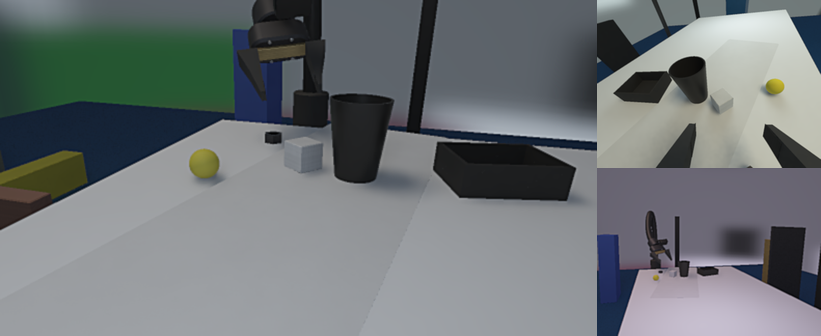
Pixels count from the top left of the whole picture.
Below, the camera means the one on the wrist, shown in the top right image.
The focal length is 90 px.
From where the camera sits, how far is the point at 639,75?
1.025ft

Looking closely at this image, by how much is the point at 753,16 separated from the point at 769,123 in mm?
755

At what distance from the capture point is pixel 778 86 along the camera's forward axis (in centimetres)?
19.3

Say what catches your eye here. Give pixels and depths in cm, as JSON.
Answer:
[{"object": "block", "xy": [721, 100], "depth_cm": 18.4}, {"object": "cup", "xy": [692, 83], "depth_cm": 16.7}, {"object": "ball", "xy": [774, 86], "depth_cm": 19.5}, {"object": "tray", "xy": [644, 86], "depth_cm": 30.3}]

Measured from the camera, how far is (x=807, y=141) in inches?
5.83

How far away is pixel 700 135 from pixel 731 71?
7.73 inches

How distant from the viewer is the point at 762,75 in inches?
10.23

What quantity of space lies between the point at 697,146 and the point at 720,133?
0.05m

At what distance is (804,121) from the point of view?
16.8 cm

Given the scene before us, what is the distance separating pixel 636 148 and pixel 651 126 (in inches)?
1.66

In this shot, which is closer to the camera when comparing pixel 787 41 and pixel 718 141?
pixel 718 141

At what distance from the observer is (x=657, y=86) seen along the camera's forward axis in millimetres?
248

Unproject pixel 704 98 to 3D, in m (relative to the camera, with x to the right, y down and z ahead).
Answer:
(-0.010, 0.035, 0.226)

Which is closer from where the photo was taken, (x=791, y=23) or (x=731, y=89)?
(x=731, y=89)

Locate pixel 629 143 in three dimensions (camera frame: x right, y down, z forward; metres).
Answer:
(-0.158, 0.119, 0.188)

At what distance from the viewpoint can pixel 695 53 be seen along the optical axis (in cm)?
41.4

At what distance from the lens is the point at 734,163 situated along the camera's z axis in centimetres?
14.4
